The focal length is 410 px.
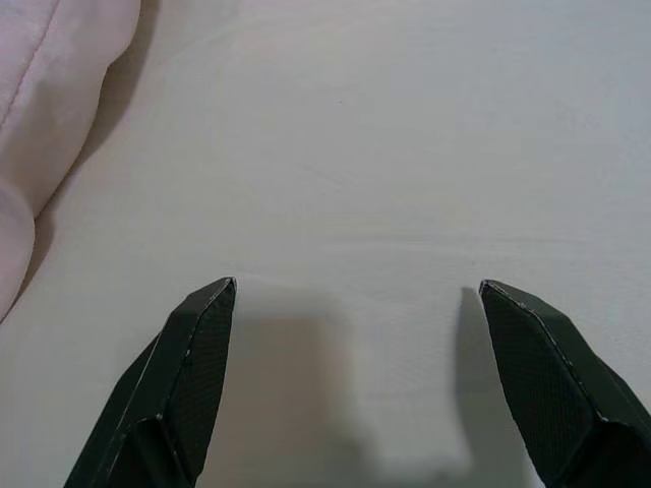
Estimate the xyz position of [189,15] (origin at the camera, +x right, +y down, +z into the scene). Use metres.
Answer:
(-0.073, -0.119, 0.218)

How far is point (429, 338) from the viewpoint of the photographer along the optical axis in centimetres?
12.1

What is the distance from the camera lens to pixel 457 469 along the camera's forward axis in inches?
4.18

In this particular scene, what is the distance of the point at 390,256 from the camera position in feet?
0.442

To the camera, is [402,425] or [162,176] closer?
[402,425]

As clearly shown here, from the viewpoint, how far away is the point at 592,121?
0.488 feet

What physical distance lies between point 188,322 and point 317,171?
89mm

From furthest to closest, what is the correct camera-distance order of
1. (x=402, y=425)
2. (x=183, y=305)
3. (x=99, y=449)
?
(x=402, y=425) > (x=183, y=305) > (x=99, y=449)

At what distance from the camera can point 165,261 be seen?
149 mm

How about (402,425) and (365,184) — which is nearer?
(402,425)

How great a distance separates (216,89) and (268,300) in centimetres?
10.9

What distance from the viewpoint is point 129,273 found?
0.150m

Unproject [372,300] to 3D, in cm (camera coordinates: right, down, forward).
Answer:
(1.4, 1.9, 12.9)

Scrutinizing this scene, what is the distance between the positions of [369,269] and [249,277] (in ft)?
0.132

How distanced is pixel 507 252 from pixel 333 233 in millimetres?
56

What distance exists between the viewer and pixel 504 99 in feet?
0.522

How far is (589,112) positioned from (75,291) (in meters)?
0.199

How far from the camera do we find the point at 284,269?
0.138 metres

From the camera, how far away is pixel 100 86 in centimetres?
18.6

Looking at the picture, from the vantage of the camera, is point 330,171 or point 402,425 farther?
point 330,171

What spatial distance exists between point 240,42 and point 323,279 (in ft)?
0.443

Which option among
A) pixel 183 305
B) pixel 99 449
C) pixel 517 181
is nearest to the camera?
pixel 99 449

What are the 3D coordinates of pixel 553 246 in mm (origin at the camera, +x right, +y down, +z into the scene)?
(71, 2, 128)
